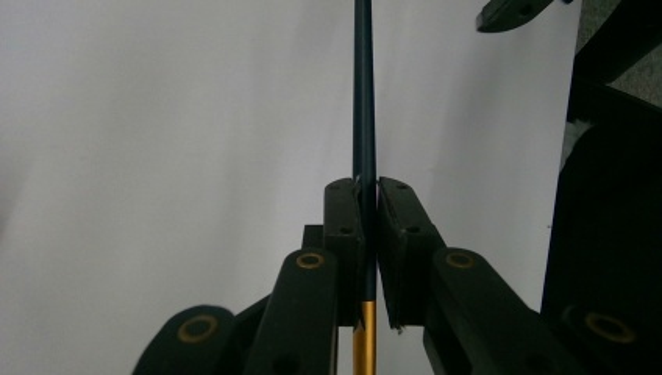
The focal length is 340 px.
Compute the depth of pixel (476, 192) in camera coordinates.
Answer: 192 mm
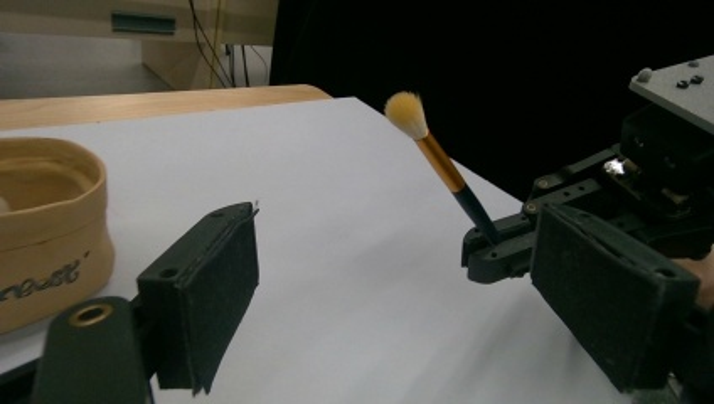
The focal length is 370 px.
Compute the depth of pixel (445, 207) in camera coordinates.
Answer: 435 mm
